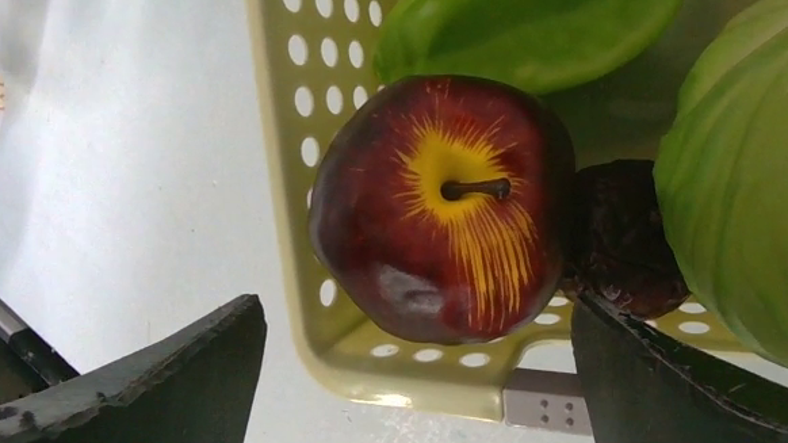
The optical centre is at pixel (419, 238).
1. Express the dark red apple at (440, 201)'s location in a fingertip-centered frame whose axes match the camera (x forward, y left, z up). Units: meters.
[-0.014, -0.006, 0.026]
